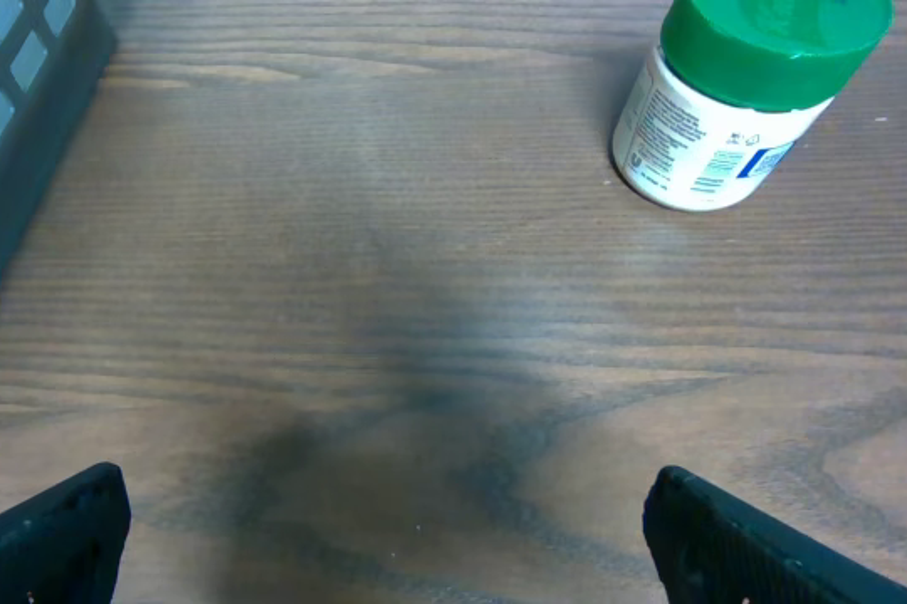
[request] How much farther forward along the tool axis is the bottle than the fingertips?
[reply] about 12.5 centimetres
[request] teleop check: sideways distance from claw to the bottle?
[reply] 12.3 centimetres right
